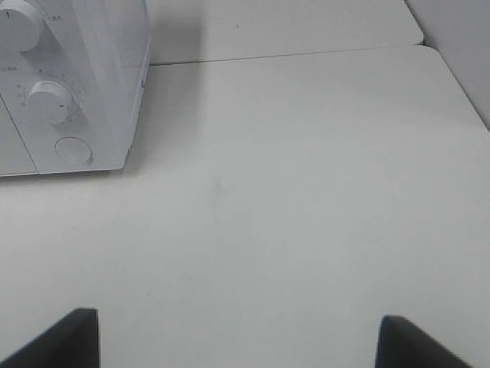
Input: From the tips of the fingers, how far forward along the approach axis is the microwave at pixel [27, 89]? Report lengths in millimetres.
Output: 373 mm.
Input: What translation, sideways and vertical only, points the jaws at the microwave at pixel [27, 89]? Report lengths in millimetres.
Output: I'd say 191 mm left and 21 mm up.
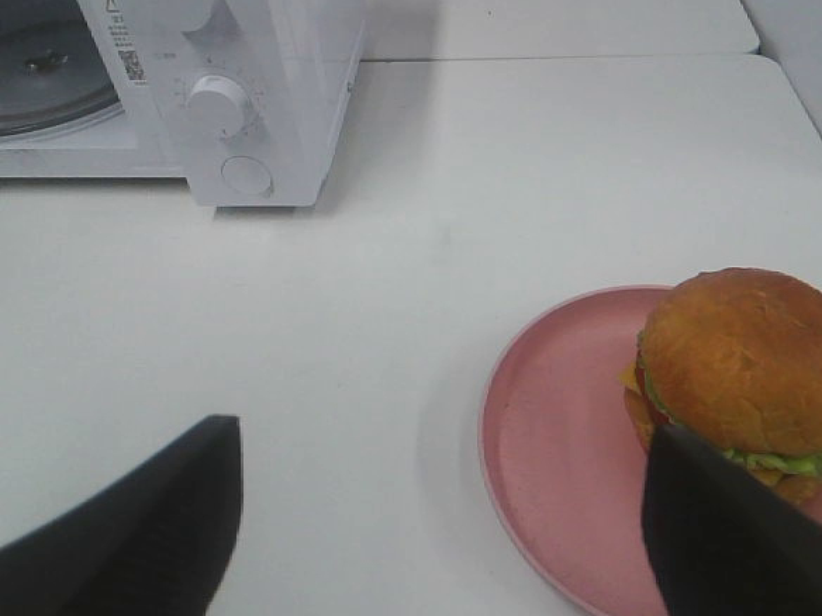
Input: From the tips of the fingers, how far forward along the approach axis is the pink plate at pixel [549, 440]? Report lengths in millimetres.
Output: 234 mm.
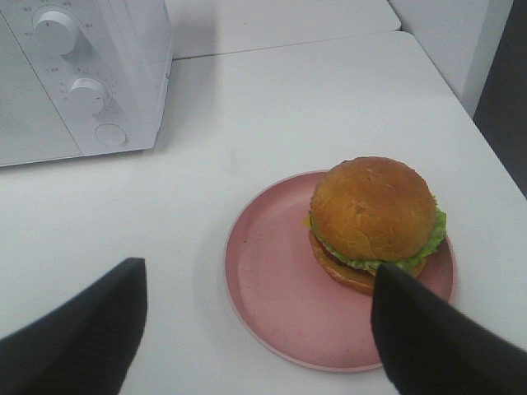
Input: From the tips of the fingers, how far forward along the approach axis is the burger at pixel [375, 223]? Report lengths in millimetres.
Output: 185 mm.
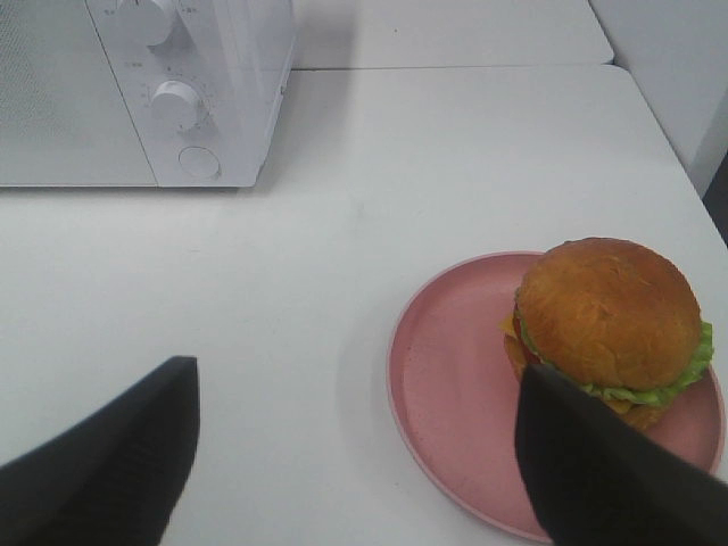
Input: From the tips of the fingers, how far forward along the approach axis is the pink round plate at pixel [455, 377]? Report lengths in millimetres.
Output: 234 mm.
